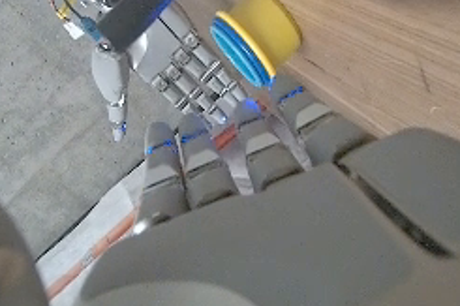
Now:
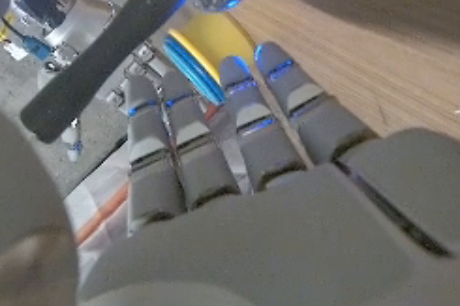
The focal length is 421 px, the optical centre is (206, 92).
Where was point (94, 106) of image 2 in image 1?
[136, 107]
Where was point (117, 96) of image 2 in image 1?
[163, 81]
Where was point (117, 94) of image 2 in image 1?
[163, 79]
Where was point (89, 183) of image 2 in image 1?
[126, 182]
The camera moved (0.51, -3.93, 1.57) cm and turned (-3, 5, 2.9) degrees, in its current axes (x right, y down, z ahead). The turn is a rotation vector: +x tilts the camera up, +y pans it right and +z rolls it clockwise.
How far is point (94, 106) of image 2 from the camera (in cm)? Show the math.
Match in image 1: (136, 107)
Lens distortion: small
With the camera's turn undone = (136, 107) rotated by (3, -5, -2.9) degrees = (98, 90)
Shift in y = 90 − 106 = -16 px
Pixels from centre = 90 − 92 = -2 px
Depth = (focal length × move down − pixels from centre × move ahead) ÷ shift = (421 × (-3.93) − (-2) × 1.57) ÷ (-16) = (-1654.53 − (-3.14)) ÷ (-16) = -1651.39 ÷ (-16) = 103.2 cm
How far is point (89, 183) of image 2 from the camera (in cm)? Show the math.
Match in image 1: (126, 182)
Lens distortion: small, but non-square pixels can throw off triangulation
Depth ≈ 105.2 cm
